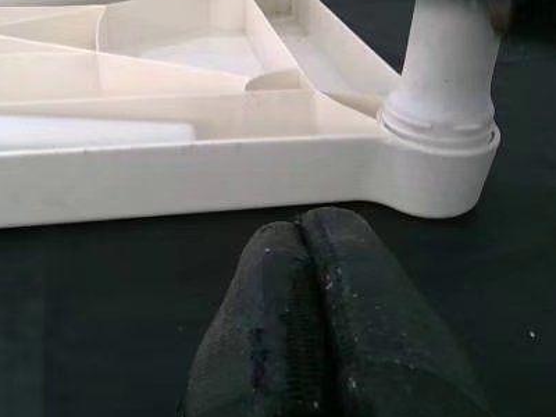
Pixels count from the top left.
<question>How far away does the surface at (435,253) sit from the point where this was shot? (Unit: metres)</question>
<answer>0.240</answer>
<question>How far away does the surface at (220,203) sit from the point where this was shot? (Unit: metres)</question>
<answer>0.253</answer>
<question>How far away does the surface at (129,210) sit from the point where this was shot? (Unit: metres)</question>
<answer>0.245</answer>
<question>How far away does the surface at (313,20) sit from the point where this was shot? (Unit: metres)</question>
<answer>0.447</answer>
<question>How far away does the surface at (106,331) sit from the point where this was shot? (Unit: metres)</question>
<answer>0.200</answer>
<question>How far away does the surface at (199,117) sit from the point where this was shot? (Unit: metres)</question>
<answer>0.258</answer>
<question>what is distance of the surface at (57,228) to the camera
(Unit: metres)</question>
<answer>0.244</answer>
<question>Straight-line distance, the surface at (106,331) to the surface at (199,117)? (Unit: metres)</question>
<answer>0.106</answer>
